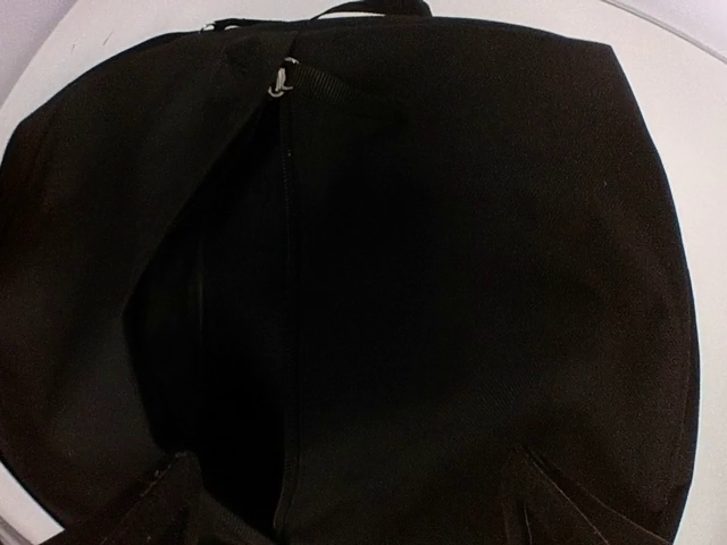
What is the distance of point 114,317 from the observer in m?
0.156

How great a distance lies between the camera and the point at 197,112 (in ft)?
0.515

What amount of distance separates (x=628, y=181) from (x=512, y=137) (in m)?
0.049

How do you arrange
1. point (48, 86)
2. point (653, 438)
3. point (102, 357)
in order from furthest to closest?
point (48, 86)
point (102, 357)
point (653, 438)

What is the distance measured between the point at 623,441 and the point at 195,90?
230 millimetres

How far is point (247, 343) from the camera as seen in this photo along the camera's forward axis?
0.136 metres

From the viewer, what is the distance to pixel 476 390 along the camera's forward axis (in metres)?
0.124

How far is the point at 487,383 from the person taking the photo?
0.406 feet

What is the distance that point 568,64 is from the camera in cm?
13.4

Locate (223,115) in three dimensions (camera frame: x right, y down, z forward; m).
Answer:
(-0.056, -0.067, 0.151)

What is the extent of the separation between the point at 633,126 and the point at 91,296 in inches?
10.03

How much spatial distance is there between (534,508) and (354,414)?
0.068 meters

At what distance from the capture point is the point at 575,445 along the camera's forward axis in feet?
0.371

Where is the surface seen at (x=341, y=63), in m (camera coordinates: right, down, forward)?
(-0.005, -0.082, 0.138)

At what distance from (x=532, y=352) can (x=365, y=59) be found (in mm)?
125

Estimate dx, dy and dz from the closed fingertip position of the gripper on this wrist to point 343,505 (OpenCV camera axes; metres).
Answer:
(-0.006, 0.031, 0.028)

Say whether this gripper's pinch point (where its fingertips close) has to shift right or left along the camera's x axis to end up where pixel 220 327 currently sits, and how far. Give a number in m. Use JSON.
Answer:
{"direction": "left", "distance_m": 0.052}

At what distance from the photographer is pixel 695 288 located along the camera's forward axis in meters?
0.233

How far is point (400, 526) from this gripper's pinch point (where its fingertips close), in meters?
0.046

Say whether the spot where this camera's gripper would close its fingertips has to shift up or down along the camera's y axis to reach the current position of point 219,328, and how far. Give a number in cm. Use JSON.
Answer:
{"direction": "up", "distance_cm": 3.0}

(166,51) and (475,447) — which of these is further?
(166,51)

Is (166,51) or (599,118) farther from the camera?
(166,51)

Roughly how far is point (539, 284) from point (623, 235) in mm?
38

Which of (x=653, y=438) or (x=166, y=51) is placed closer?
(x=653, y=438)

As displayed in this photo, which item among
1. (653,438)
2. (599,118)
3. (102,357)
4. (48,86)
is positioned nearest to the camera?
(653,438)

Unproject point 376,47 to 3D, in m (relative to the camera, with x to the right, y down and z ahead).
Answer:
(0.008, -0.090, 0.138)

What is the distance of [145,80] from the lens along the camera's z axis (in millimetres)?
167
